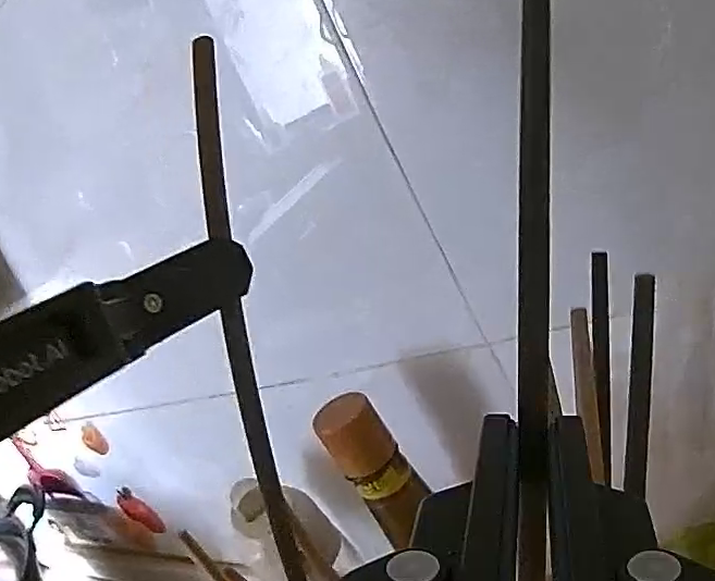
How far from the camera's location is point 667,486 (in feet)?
1.04

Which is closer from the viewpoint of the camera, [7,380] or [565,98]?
[7,380]

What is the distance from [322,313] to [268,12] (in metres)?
0.17

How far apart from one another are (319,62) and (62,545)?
765mm

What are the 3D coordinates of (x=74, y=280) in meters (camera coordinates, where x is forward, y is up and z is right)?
(0.494, 0.006, -0.223)

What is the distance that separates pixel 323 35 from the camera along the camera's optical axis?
1.015 feet

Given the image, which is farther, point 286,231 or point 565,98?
point 286,231

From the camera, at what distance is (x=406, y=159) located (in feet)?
1.06

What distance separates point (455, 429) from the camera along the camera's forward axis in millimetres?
399

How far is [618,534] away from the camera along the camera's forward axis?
8.2cm

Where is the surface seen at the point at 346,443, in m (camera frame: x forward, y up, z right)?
(0.354, -0.081, -0.008)

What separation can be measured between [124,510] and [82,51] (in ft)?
1.58

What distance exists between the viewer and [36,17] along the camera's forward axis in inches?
15.26

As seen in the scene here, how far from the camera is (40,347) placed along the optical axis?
13.0 centimetres

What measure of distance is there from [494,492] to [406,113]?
0.25 m

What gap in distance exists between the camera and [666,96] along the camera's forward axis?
0.25m

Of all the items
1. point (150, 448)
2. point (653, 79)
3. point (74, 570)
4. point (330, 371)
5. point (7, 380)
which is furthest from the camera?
point (74, 570)
